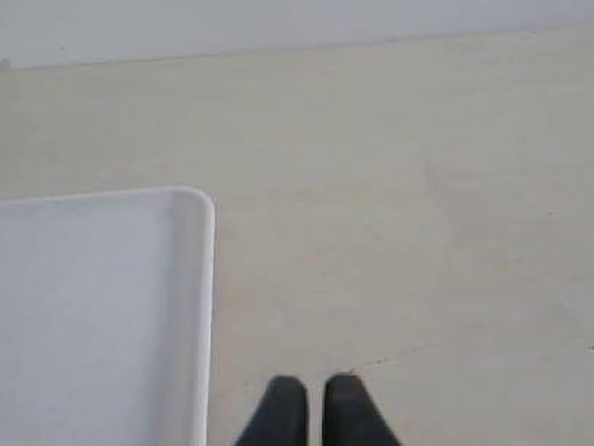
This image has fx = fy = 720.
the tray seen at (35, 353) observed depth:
364 millimeters
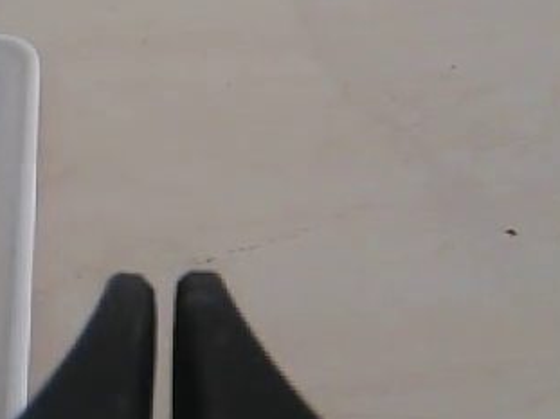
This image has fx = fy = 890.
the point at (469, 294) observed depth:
333 millimeters
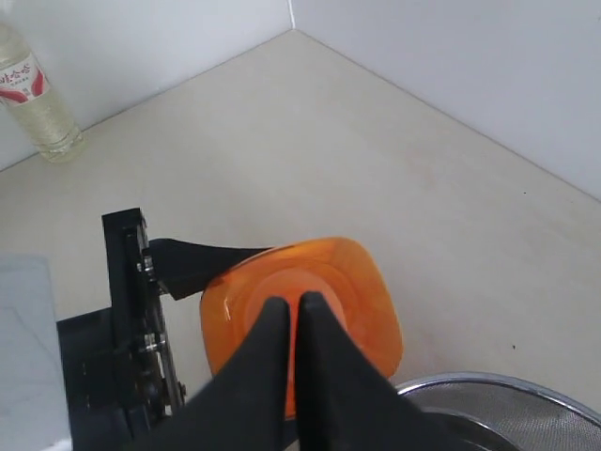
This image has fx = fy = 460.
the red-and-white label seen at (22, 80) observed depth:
566 millimeters
